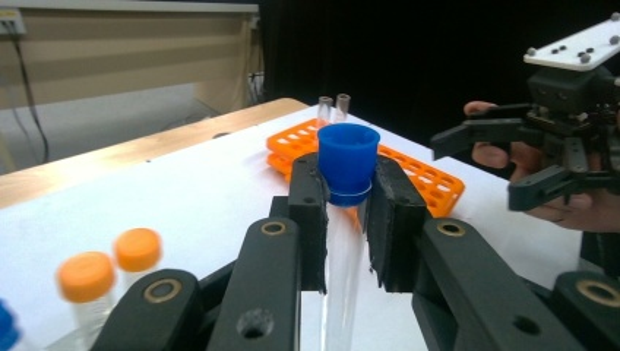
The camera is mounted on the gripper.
Measured across, the blue cap comes to 0.018 metres.
The distance from the camera to the blue cap comes out to 0.092 metres.
The estimate for the length of the blue cap is 0.027 metres.
